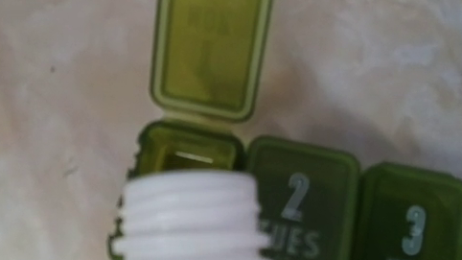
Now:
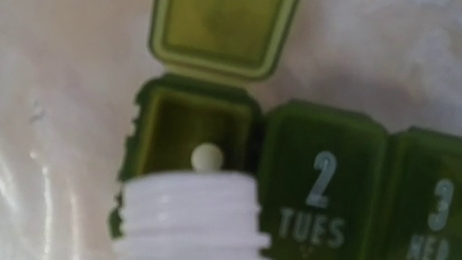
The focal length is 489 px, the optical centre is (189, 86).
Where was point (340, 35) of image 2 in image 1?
[334, 97]
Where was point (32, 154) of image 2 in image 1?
[63, 204]
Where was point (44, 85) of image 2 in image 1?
[79, 145]
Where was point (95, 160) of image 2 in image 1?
[118, 209]
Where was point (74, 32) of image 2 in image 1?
[106, 101]
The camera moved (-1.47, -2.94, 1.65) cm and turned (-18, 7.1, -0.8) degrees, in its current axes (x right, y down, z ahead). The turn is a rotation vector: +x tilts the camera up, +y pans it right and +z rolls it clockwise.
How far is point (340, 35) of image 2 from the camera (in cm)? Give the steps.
Match in image 1: (334, 97)
Lens distortion: small
Corrected for the turn = (334, 97) rotated by (18, -7.1, 0.8) degrees = (275, -57)
Disparity in y = -57 - 35 = -92 px
Pixels from centre = -57 - 86 = -143 px
Depth = (focal length × move down - pixels from centre × move ahead) / disparity = (489 × (-2.94) - (-143) × 1.65) / (-92) = (-1437.66 - (-235.95)) / (-92) = -1201.71 / (-92) = 13.1 cm
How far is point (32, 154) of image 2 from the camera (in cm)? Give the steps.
Match in image 1: (63, 204)
Lens distortion: too large to triangulate
Depth ≈ 13.0 cm
